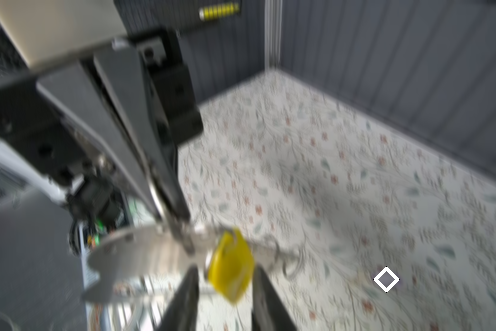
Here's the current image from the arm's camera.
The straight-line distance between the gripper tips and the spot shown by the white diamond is 16.0 inches.
